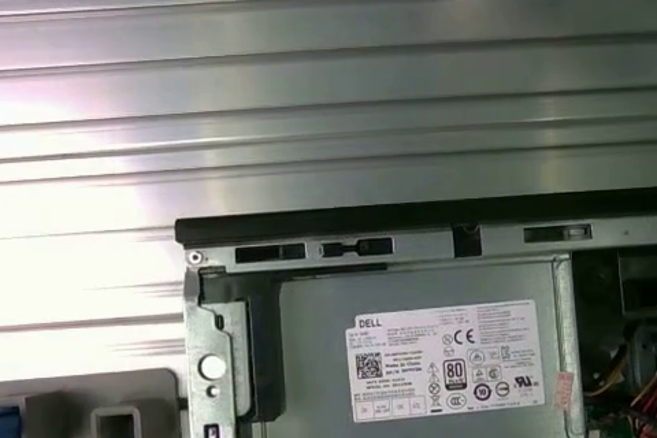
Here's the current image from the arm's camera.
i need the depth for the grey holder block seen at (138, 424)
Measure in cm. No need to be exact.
32 cm

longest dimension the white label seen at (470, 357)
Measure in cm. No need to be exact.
8 cm

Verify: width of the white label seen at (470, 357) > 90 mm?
no

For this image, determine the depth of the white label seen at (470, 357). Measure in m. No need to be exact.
0.22 m

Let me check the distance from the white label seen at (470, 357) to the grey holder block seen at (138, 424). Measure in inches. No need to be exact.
8 in

